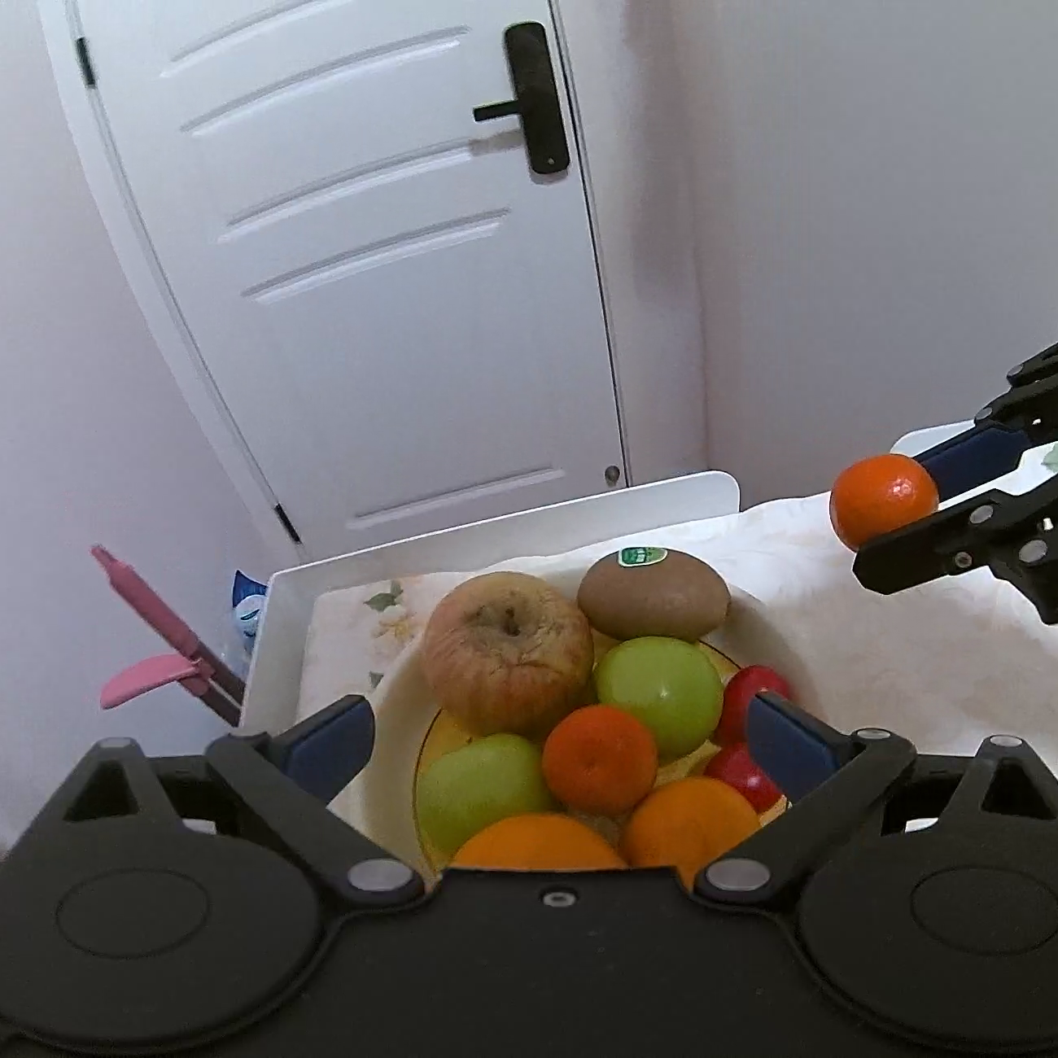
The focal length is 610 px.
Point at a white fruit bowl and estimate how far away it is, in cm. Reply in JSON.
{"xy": [373, 802], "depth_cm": 22.7}
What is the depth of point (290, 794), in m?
0.076
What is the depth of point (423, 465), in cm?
123.0
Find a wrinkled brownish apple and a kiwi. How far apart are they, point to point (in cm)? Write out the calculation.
Wrinkled brownish apple: at (505, 644), depth ≈ 22.9 cm
Kiwi: at (631, 592), depth ≈ 24.5 cm
Difference across the image ≈ 5.3 cm
Depth difference = 24.5 - 22.9 = 1.6 cm
Straight-line distance = √(difference across the image² + depth difference²) = √(5.3² + 1.6²) = 5.5 cm
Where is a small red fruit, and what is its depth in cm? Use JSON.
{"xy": [731, 725], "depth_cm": 23.2}
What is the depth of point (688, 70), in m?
0.713
